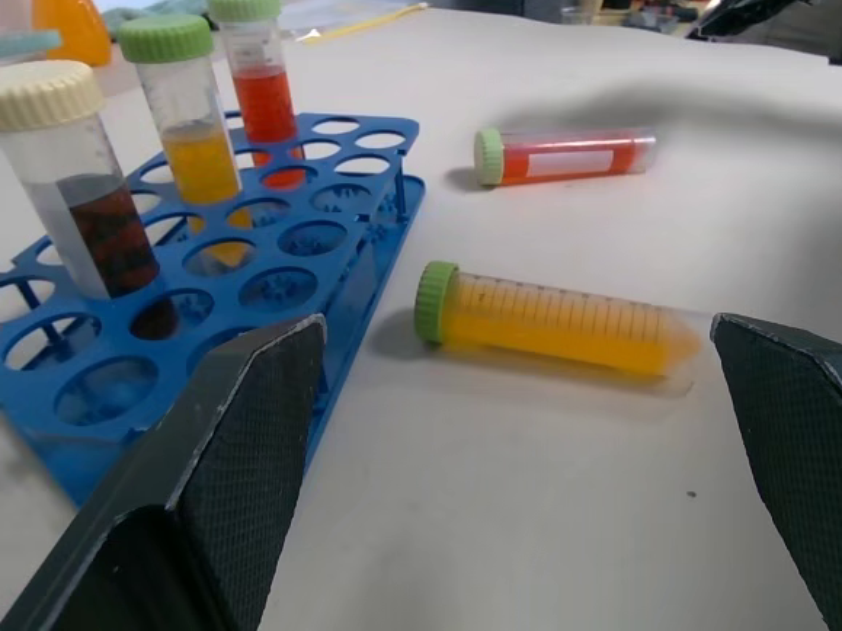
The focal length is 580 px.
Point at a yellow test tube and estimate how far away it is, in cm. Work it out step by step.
Location: (634, 339)
Edge pixels: (416, 297), (695, 353)
Apparent size = sqrt((695 - 416)**2 + (353 - 297)**2) = 285 px
Real size ~ 11.1 cm
Depth = focal length * real size / apparent size = 580 * 11.1 / 285 = 22.6 cm
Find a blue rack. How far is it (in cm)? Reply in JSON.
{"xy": [89, 384], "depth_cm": 18.9}
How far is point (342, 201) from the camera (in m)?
0.264
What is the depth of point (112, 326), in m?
0.192
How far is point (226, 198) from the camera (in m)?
0.259
